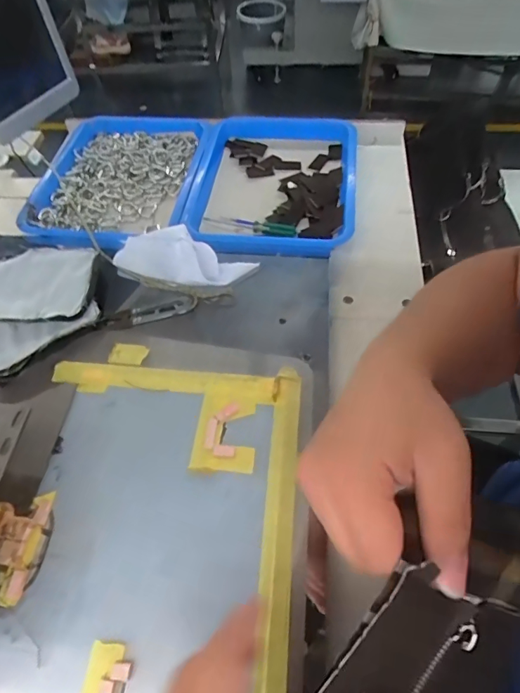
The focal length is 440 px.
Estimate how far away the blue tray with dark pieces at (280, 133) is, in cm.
62.3
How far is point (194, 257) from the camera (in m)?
0.514
